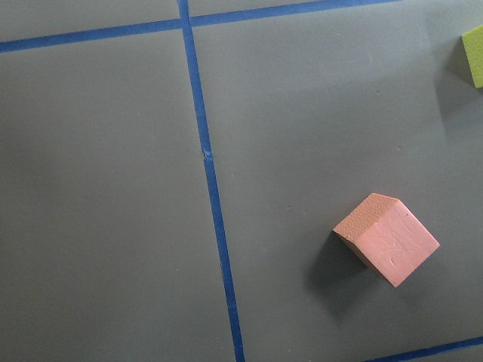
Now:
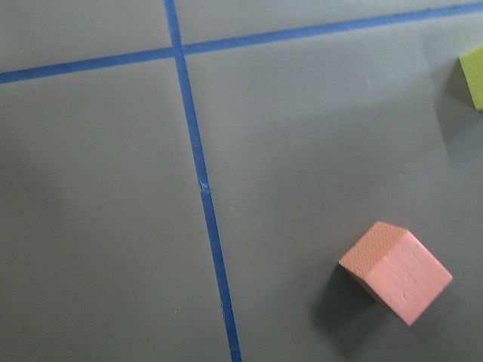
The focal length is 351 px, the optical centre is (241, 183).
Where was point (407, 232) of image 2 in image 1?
[397, 201]
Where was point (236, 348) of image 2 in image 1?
[233, 306]
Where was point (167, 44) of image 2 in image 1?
[175, 15]
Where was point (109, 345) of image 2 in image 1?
[116, 297]
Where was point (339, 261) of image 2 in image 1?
[334, 228]
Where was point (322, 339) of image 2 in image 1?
[314, 301]
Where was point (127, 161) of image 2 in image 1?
[135, 127]
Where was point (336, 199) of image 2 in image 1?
[333, 170]
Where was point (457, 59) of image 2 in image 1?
[460, 37]
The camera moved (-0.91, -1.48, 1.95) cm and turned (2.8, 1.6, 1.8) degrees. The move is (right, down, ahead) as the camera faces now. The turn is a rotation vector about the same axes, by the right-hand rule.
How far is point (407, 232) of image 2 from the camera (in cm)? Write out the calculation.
Same point in image 1: (397, 201)
Lens distortion: small
Corrected for the turn = (397, 201) rotated by (-2.8, -1.6, -1.8) degrees = (387, 213)
Disparity in x = 387 − 407 = -20 px
Pixels from centre = 387 − 241 = 146 px
Depth = (focal length × move right − pixels from centre × move ahead) / disparity = (351 × (-0.91) − 146 × 1.95) / (-20) = (-319.41 − 284.7) / (-20) = -604.11 / (-20) = 30.2 cm
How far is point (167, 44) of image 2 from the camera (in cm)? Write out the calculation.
Same point in image 1: (175, 15)
Lens distortion: small
Corrected for the turn = (175, 15) rotated by (-2.8, -1.6, -1.8) degrees = (161, 37)
Disparity in y = 37 − 44 = -7 px, too small to triangulate
Depth by eye ≈ 33.7 cm
